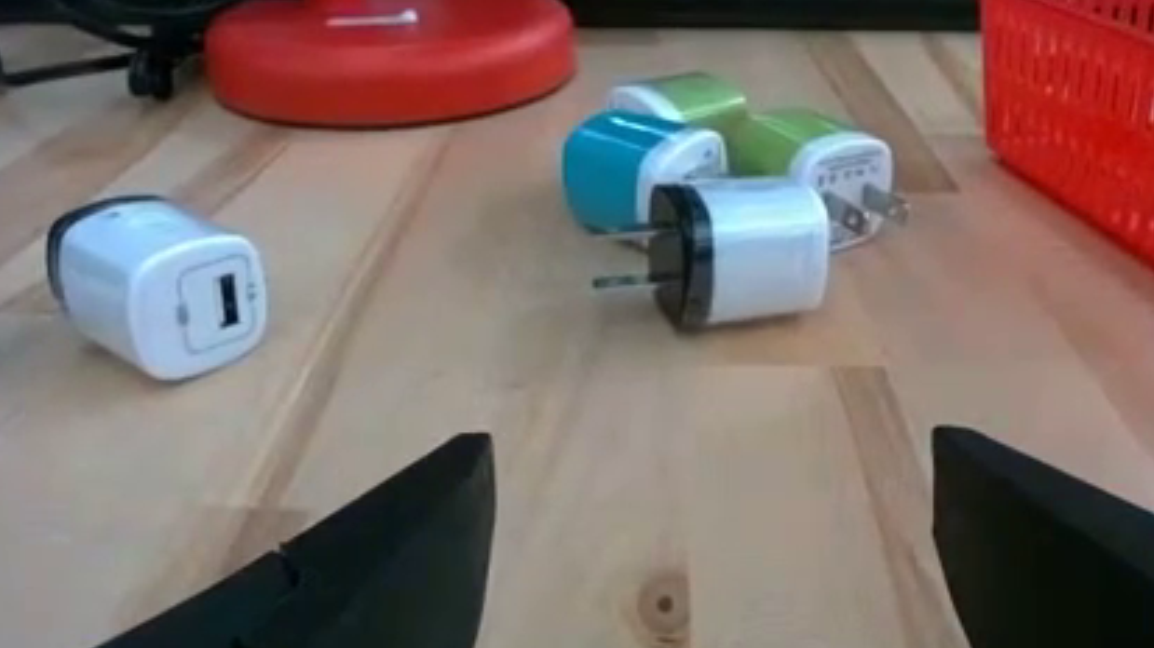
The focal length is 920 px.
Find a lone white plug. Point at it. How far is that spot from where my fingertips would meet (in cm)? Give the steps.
Where the fingertips would meet: at (734, 479), depth ≈ 10.9 cm
Lone white plug: at (160, 283), depth ≈ 17.7 cm
Forward = object depth - fingertip depth = 17.7 - 10.9 = 6.8 cm
Right of the fingertips ≈ -10.5 cm
Down from the fingertips ≈ -2.7 cm
Total distance = √(forward² + right² + down²) = √(6.8² + (-10.5)² + (-2.7)²) = 12.8 cm
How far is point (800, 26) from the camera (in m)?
0.453
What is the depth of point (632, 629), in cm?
13.6
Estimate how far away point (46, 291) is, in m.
0.223
